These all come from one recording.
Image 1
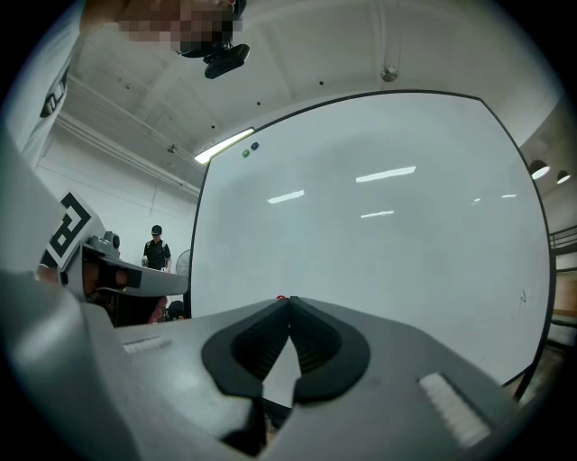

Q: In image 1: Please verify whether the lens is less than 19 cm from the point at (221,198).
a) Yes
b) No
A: b
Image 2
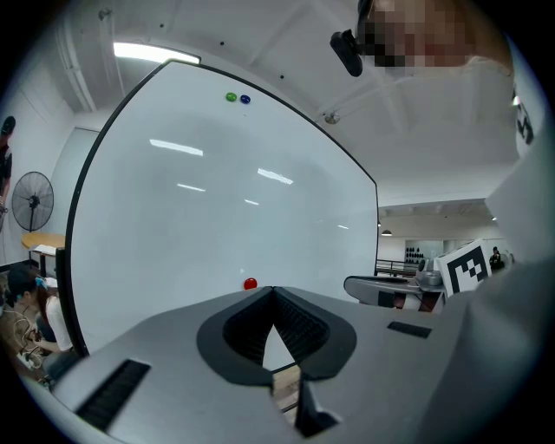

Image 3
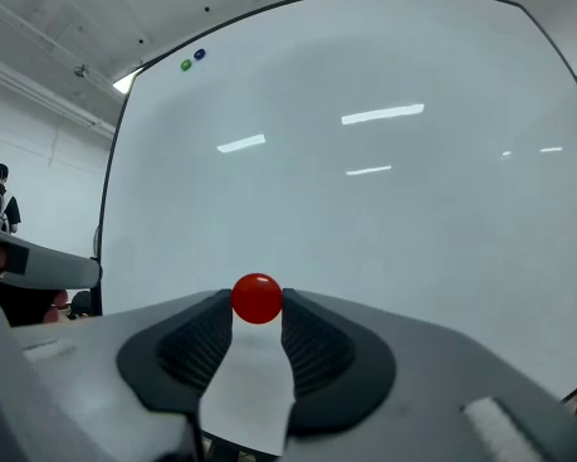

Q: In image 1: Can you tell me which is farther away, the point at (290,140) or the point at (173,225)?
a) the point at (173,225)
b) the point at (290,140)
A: a
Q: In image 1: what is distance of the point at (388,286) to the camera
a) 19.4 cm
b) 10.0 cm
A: a
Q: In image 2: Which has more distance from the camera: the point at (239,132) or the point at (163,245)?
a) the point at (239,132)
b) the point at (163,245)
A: a
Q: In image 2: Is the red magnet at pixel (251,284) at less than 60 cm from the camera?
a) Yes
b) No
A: a
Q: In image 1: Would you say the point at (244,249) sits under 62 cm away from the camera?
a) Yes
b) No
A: a
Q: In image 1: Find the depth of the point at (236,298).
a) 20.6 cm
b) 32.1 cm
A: b
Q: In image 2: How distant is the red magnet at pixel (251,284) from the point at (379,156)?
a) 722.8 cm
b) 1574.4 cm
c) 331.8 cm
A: c
